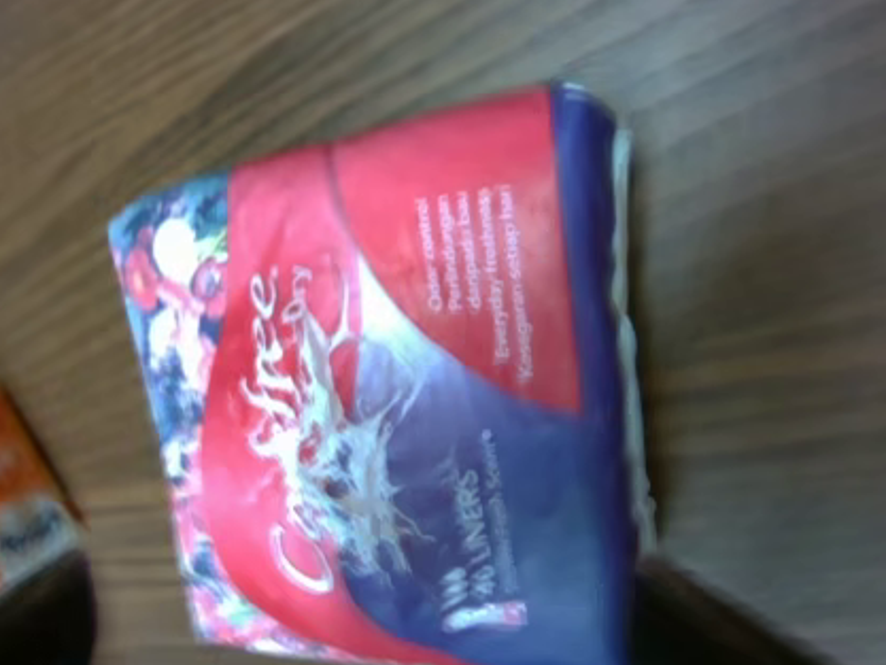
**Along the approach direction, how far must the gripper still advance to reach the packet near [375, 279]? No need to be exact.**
~3 in

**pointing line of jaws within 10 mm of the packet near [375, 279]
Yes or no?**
no

